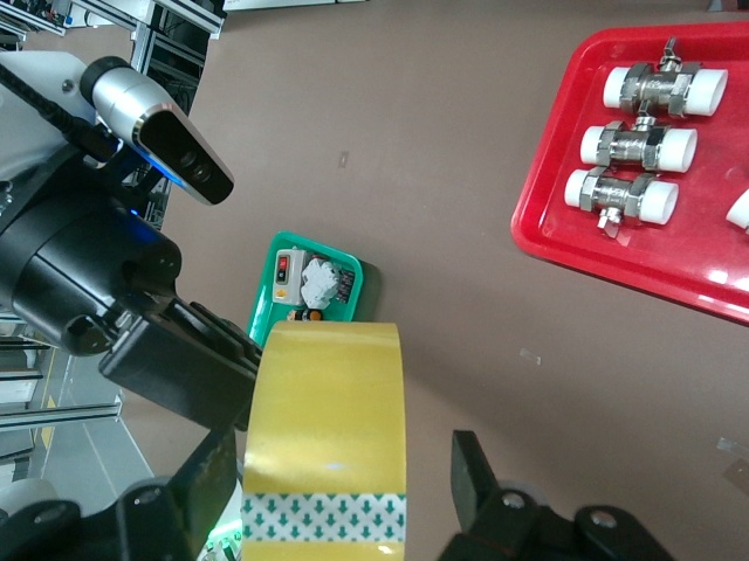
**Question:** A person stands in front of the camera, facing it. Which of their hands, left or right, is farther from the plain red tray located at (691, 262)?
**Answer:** Right.

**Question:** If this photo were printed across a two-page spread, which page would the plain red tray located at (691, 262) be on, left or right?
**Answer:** Right.

